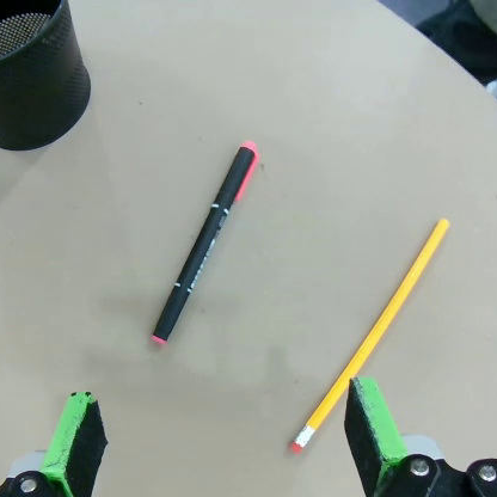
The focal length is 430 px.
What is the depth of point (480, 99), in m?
0.295
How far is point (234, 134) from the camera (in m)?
0.262
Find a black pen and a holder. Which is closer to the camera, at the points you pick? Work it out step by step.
Black pen: at (206, 245), depth ≈ 24.5 cm
Holder: at (7, 66), depth ≈ 15.8 cm
Compare the depths: 15.8 < 24.5
Closer to the camera: holder
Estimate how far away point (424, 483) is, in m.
0.081
